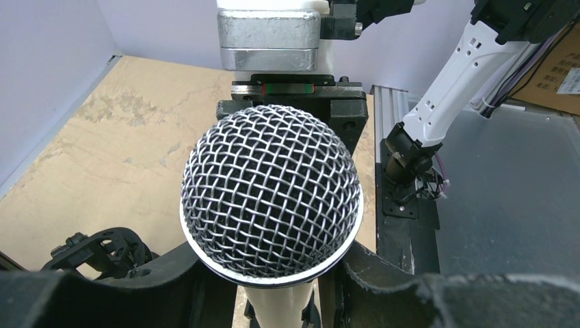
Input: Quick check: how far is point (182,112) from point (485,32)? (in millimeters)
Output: 616 millimeters
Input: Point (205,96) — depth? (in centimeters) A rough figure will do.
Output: 75 centimeters
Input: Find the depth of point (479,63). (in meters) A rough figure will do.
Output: 0.39 meters
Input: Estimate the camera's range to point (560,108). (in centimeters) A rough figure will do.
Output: 80 centimeters
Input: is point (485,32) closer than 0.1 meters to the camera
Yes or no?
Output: no
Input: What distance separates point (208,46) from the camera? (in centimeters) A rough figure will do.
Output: 79 centimeters
